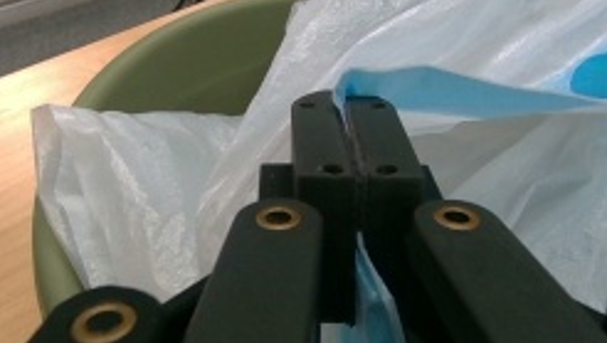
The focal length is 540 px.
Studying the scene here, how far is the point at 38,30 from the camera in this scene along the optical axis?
5.267 ft

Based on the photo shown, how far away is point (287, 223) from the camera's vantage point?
0.250 feet

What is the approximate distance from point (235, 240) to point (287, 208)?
0.011 meters

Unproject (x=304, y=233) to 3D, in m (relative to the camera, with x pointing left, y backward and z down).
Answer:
(0.000, -0.073, 0.008)

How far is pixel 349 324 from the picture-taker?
3.49 inches

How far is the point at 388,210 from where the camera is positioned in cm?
8.6

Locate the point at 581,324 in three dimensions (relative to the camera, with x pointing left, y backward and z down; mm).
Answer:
(-29, -56, 16)

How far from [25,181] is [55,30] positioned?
1.404 metres

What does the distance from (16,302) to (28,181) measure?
10.3cm

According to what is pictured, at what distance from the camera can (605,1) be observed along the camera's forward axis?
0.520 ft

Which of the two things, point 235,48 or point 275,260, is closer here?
point 275,260

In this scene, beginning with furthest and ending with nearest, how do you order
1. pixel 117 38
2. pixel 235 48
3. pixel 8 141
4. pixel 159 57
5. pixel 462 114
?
pixel 117 38 > pixel 8 141 > pixel 235 48 > pixel 159 57 > pixel 462 114

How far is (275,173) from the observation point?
99mm

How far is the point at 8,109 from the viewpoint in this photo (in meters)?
0.451

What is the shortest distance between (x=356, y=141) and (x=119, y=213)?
6.7cm

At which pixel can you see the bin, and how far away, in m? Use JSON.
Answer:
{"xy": [191, 67], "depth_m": 0.213}

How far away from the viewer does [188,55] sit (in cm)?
21.0

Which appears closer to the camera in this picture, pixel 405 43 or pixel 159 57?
pixel 405 43
